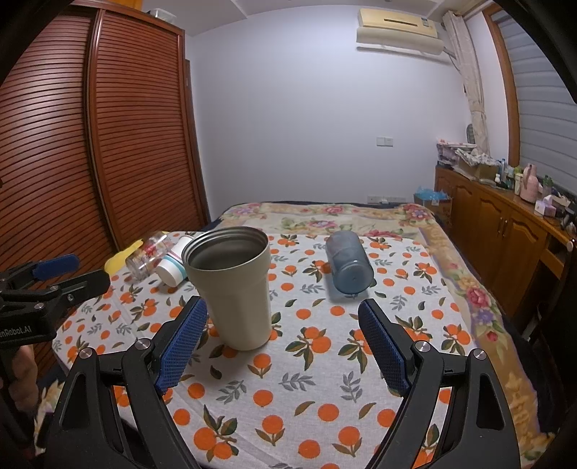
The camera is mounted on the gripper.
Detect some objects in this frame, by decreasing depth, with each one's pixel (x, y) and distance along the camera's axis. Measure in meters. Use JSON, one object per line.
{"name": "cardboard box", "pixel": [442, 209], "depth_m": 1.544}
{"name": "wooden cabinet", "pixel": [464, 209], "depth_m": 1.336}
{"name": "yellow object", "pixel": [114, 264], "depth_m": 0.569}
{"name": "clear plastic jar", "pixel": [141, 263], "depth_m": 0.380}
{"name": "white bottle", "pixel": [170, 270], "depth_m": 0.344}
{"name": "blue translucent bottle", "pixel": [352, 271], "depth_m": 0.303}
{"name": "beige tumbler cup", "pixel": [228, 267], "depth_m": 0.253}

